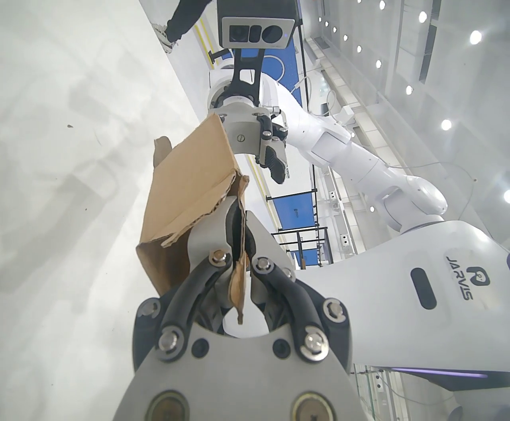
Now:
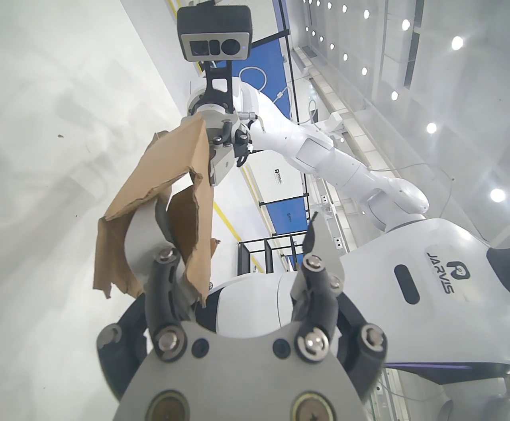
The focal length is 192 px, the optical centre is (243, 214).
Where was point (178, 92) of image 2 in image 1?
[189, 83]
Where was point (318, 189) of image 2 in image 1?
[327, 185]
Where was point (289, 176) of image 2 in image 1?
[298, 171]
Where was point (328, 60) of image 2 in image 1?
[341, 52]
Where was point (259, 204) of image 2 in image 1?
[267, 198]
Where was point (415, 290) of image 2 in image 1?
[432, 295]
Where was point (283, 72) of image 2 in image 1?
[295, 63]
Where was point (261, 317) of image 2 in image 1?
hidden
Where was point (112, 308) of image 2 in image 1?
[124, 304]
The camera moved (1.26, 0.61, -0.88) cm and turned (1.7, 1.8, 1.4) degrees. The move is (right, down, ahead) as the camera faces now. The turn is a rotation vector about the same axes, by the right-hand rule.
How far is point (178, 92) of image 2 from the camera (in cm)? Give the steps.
Match in image 1: (189, 83)
Lens distortion: small
Without the rotation = (189, 83) rotated by (-1.7, -1.8, -1.4) degrees = (180, 91)
Shift in x = 180 - 178 = 2 px, too small to triangulate
Depth by eye ≈ 195.7 cm
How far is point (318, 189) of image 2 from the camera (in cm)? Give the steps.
Match in image 1: (327, 185)
Lens distortion: small
Without the rotation = (327, 185) rotated by (-1.7, -1.8, -1.4) degrees = (319, 189)
Shift in x = 319 - 318 = 1 px, too small to triangulate
Depth by eye ≈ 519.0 cm
